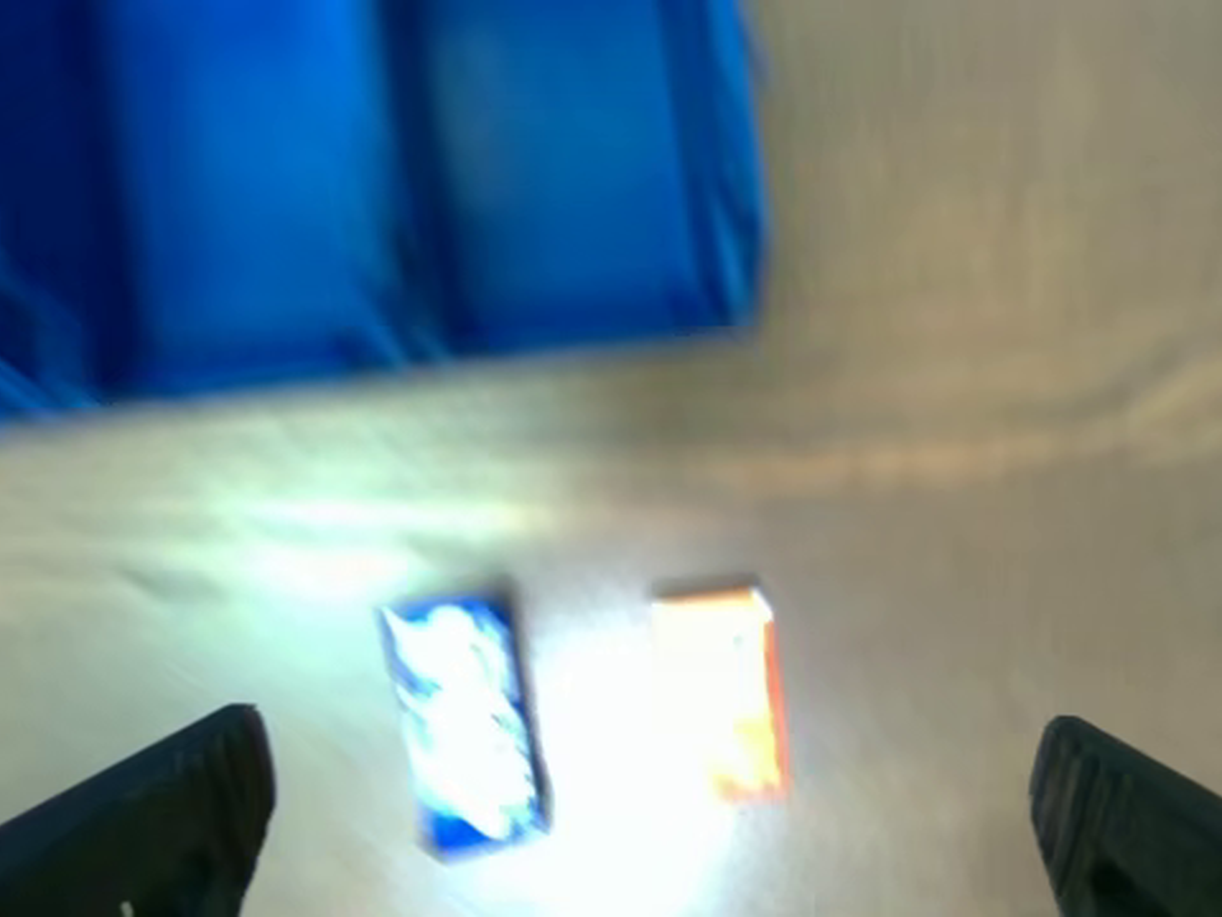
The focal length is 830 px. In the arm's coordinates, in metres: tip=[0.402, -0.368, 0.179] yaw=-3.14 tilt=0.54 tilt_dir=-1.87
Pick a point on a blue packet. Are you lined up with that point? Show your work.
Blue packet: at (462, 722)
Going straight down, the gripper lands at: (570, 591)
Gap right in the picture ≈ -0.035 m
Gap up in the picture ≈ -0.042 m
Picture right, in the arm's axes = (cos(yaw), sin(yaw)) = (cos(-3.14), sin(-3.14)) = (-1.000, -0.002)
Picture up, in the arm's axes = (-sin(yaw), cos(yaw)) = (0.002, -1.000)
Move = gap right · picture right + gap up · picture up = -0.035 · (-1.000, -0.002) + (-0.042) · (0.002, -1.000) = (0.035, 0.042) m
Goal = tip + move = (0.402, -0.368) + (0.035, 0.042) = (0.437, -0.326) m
Length of the move = √(0.035² + 0.042²) = 0.055 m
Lined up (within 0.02 m)? 0.055 ≥ 0.02, so no
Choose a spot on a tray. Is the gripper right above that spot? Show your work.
Tray: at (299, 179)
Going straight down, the gripper lands at: (570, 591)
Gap right in the picture ≈ -0.093 m
Gap up in the picture ≈ 0.134 m
Picture right, in the arm's axes = (cos(yaw), sin(yaw)) = (cos(-3.14), sin(-3.14)) = (-1.000, -0.002)
Picture up, in the arm's axes = (-sin(yaw), cos(yaw)) = (0.002, -1.000)
Move = gap right · picture right + gap up · picture up = -0.093 · (-1.000, -0.002) + 0.134 · (0.002, -1.000) = (0.093, -0.134) m
Goal = tip + move = (0.402, -0.368) + (0.093, -0.134) = (0.495, -0.502) m
Length of the move = √(0.093² + (-0.134)²) = 0.163 m
Lined up (within 0.02 m)? 0.163 ≥ 0.02, so no
